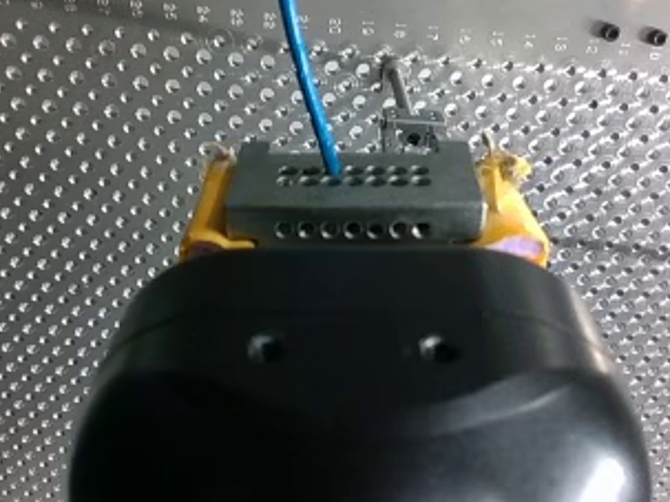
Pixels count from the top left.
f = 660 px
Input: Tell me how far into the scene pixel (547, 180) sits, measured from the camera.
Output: Roughly 46.2cm.
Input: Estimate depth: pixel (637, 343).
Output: Maybe 53.3cm.
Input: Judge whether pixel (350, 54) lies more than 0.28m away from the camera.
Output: yes
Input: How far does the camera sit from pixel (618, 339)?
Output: Estimated at 53.0cm.
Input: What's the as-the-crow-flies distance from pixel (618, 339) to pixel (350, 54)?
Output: About 31.1cm.
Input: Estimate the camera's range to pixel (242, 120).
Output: Maybe 44.0cm.
